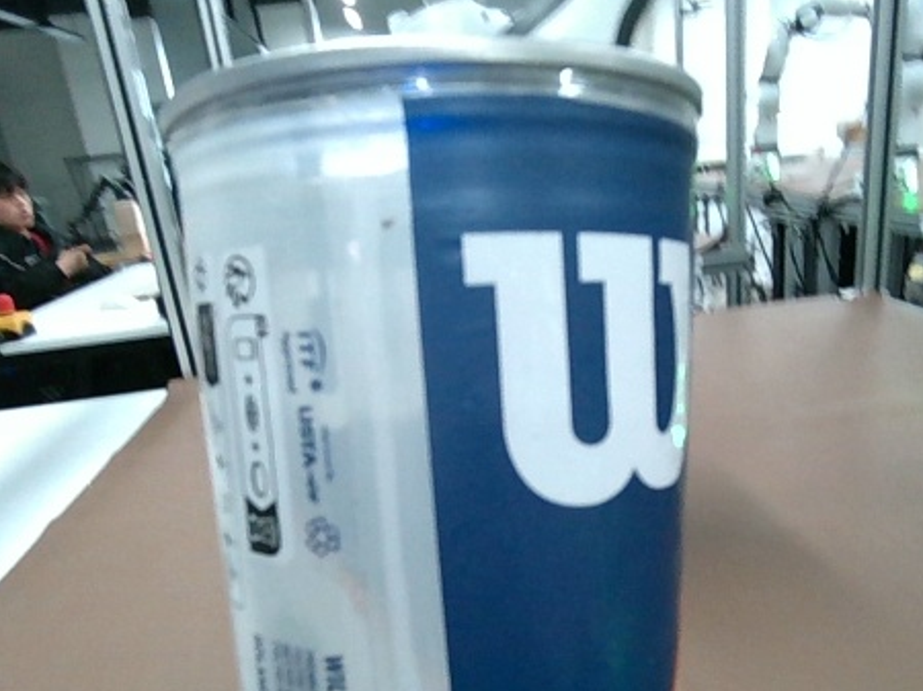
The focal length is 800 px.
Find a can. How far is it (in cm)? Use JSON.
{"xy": [437, 232], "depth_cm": 8.4}
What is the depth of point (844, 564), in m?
0.602
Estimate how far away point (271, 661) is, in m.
0.099
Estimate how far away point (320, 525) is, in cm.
9.2
